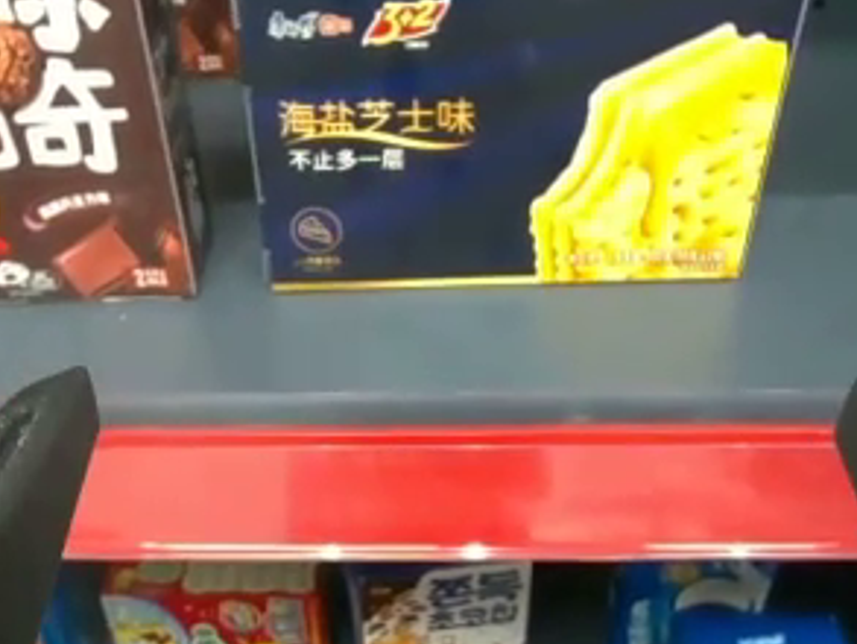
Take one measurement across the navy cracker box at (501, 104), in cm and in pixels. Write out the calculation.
Real size ≈ 15.9 cm
Edges: (250, 110), (779, 98)
Size in the image = √((779 - 250)² + (110 - 98)²) = 529 px
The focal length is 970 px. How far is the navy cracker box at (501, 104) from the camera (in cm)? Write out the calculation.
Depth = focal length × real size / size in the image = 970 × 15.9 / 529 = 29.2 cm
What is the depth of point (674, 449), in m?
0.282
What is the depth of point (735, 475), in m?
0.284
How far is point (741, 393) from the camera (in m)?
0.290
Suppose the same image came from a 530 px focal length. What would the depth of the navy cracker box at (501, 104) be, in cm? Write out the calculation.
Depth = focal length × real size / size in the image = 530 × 15.9 / 529 = 15.9 cm
